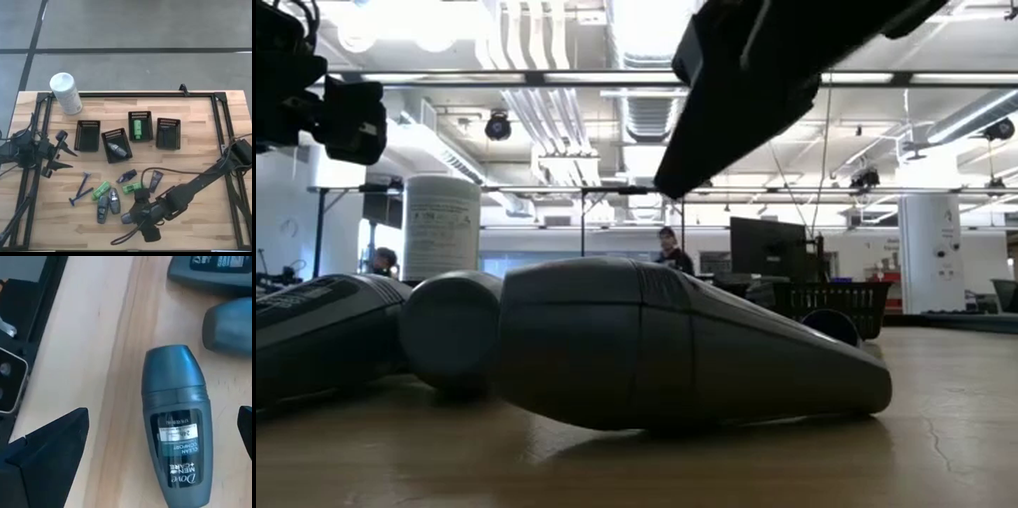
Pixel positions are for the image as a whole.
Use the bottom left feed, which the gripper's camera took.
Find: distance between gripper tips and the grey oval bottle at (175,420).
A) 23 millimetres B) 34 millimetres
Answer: B
